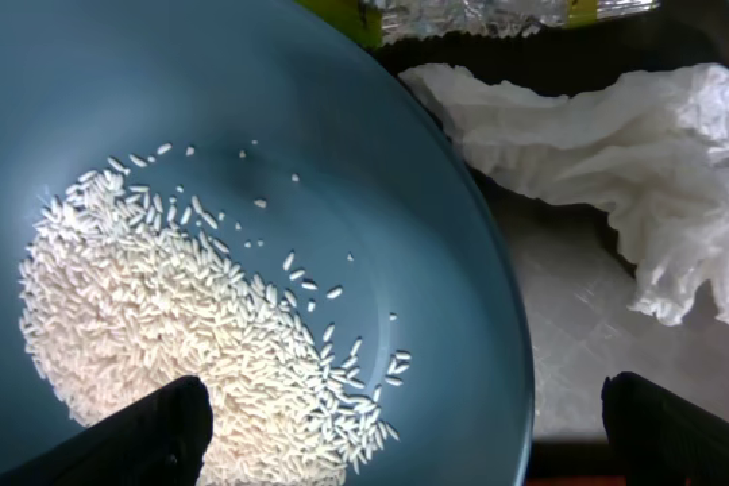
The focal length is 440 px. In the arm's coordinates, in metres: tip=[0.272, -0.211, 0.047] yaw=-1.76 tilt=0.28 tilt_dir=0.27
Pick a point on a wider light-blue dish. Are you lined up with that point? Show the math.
Wider light-blue dish: pixel (107, 78)
Spot straight below the gripper: (418, 323)
Offset right in the picture: about -0.097 m
Offset up in the picture: about 0.074 m
Picture right, in the arm's axes = (cos(yaw), sin(yaw)) = (cos(-1.76), sin(-1.76)) = (-0.188, -0.982)
Picture up, in the arm's axes = (-sin(yaw), cos(yaw)) = (0.982, -0.188)
Move = offset right * picture right + offset up * picture up = -0.097 * (-0.188, -0.982) + 0.074 * (0.982, -0.188) = (0.091, 0.081) m
New position = tip + move = (0.272, -0.211) + (0.091, 0.081) = (0.363, -0.130) m
Length of the move = sqrt(0.091^2 + 0.081^2) = 0.122 m
Lined up (within 0.02 m)? 0.122 >= 0.02, so no
